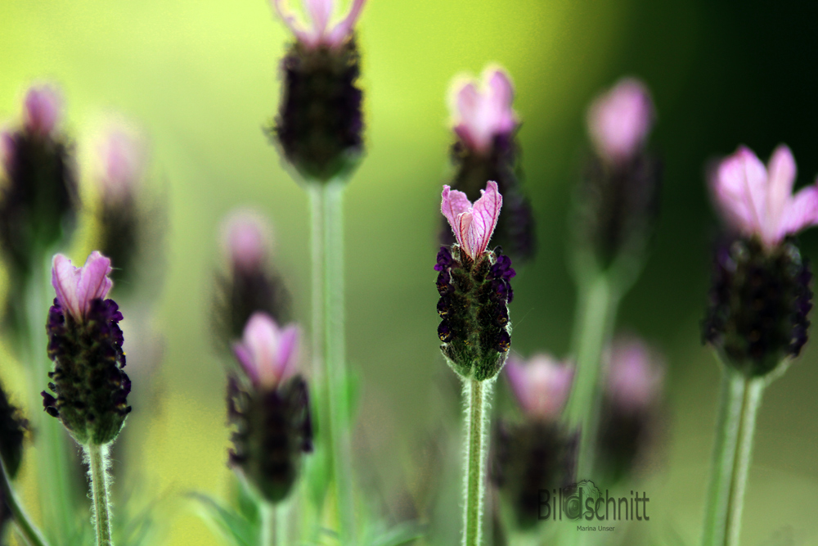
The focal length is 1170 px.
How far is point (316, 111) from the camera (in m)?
0.222
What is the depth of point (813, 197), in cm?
19.2
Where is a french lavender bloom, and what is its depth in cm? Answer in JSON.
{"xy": [474, 287], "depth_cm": 17.4}
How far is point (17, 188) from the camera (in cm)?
22.7
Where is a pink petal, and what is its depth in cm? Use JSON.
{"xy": [484, 218], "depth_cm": 16.9}
